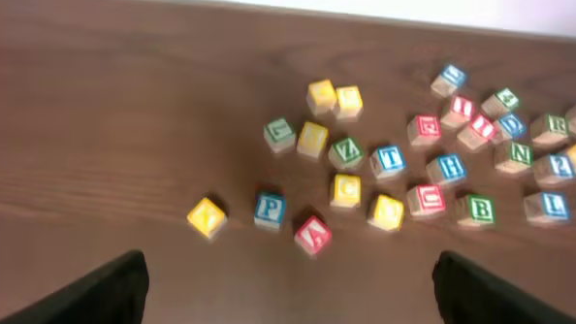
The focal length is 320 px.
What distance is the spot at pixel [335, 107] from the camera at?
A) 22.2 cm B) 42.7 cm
B
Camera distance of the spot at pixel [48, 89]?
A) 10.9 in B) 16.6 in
B
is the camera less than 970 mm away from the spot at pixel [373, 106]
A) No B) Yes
B
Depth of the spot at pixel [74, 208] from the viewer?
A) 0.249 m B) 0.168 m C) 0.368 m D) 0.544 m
C
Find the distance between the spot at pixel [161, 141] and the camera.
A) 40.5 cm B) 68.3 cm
A
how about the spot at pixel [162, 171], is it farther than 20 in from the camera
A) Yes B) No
B
